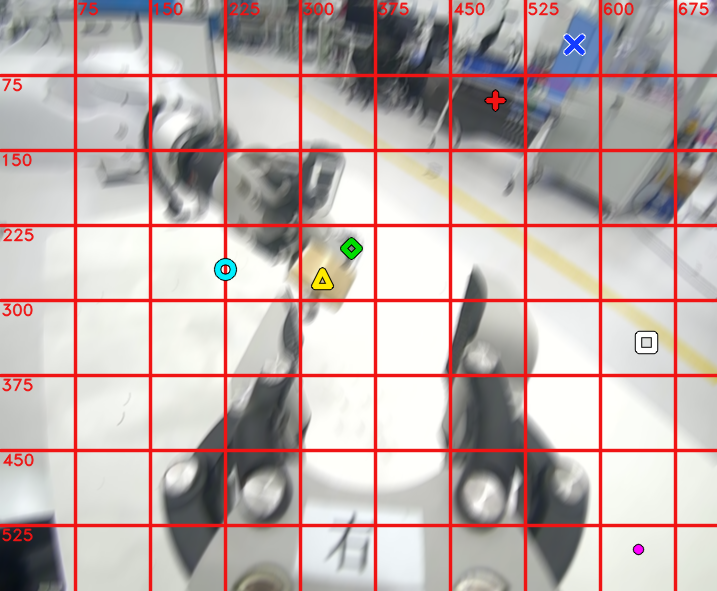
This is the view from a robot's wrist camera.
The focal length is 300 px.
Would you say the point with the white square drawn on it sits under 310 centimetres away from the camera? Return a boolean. True
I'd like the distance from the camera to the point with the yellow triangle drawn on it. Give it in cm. Somewhere near 21.0 centimetres.
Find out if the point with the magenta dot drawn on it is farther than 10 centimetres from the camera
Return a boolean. True
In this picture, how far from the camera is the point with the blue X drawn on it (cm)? 493.1 centimetres.
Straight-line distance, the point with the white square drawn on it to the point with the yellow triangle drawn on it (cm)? Estimated: 207.1 centimetres.
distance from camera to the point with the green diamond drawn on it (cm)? It's 25.5 centimetres away.
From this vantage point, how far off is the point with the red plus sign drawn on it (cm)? About 272.2 centimetres.
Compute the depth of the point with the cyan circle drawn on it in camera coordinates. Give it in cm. Maybe 45.5 centimetres.
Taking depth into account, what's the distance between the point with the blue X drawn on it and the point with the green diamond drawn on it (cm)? It's about 768.3 centimetres.
